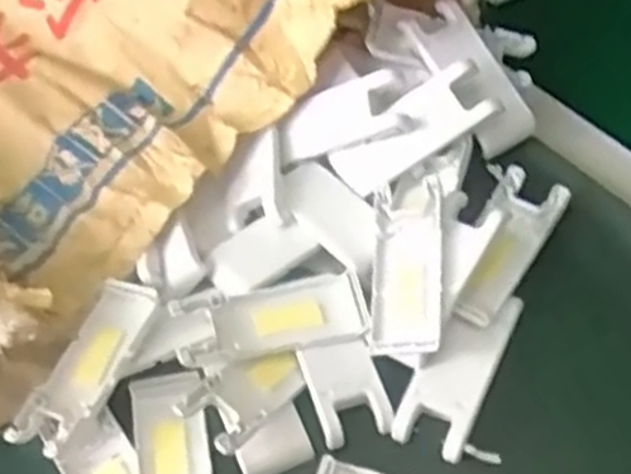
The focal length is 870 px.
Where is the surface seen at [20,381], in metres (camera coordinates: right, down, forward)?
(-0.164, 0.080, 0.483)

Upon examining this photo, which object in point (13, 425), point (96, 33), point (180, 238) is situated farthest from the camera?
point (96, 33)

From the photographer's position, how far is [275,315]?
488 mm

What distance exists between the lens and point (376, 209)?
509mm

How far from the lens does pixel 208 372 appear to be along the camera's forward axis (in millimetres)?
466

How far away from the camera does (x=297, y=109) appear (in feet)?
1.813

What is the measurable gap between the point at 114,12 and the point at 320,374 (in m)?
0.283

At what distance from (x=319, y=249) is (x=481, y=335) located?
0.112 m

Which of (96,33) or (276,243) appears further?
(96,33)

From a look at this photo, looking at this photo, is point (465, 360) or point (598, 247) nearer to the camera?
point (465, 360)

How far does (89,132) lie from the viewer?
558 millimetres

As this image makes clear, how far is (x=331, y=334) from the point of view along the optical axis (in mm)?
483

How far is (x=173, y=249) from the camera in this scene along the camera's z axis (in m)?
0.517

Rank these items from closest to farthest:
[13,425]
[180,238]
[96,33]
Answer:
1. [13,425]
2. [180,238]
3. [96,33]

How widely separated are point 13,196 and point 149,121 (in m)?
0.097

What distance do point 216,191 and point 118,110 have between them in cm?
9.0

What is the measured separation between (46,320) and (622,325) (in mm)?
334

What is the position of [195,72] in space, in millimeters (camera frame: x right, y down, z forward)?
(-77, -104, 578)

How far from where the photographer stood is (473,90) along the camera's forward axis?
543 millimetres

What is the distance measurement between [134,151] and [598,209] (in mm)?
287

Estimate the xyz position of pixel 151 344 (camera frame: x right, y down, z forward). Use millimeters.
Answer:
(-90, 59, 478)

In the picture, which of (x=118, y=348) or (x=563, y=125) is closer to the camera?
(x=118, y=348)

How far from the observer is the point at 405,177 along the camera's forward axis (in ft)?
1.766
